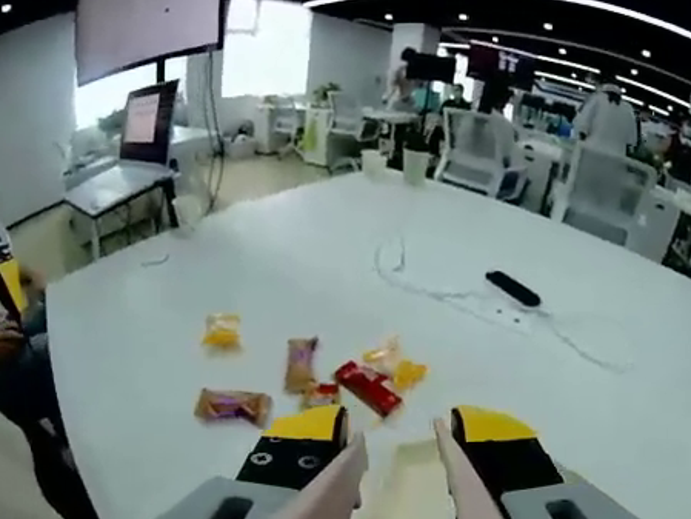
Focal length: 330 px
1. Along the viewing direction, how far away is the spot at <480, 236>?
About 28.3 in
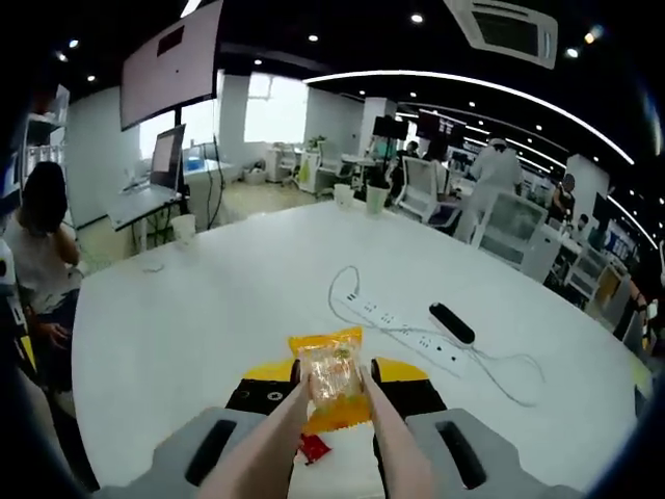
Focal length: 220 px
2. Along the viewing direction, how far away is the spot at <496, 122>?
About 145.7 in
